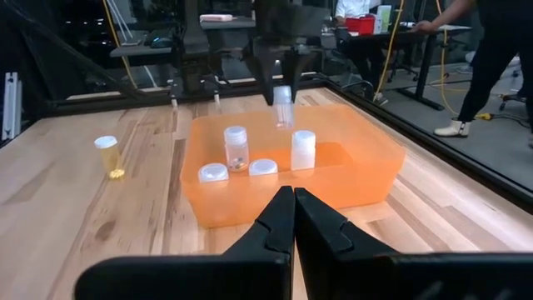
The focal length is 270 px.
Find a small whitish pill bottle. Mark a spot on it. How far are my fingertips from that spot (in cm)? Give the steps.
Where the fingertips would meet: at (296, 197), depth ~ 10.9 cm
Small whitish pill bottle: at (236, 137), depth ~ 36.6 cm
Ahead = object depth - fingertip depth = 36.6 - 10.9 = 25.7 cm
Right of the fingertips ~ -5.7 cm
Down from the fingertips ~ -3.6 cm
Straight-line distance = sqrt(ahead**2 + right**2 + down**2) = sqrt(25.7**2 + (-5.7)**2 + (-3.6)**2) = 26.6 cm
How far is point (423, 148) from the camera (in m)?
0.444
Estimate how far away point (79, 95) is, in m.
0.736
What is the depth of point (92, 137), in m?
0.533
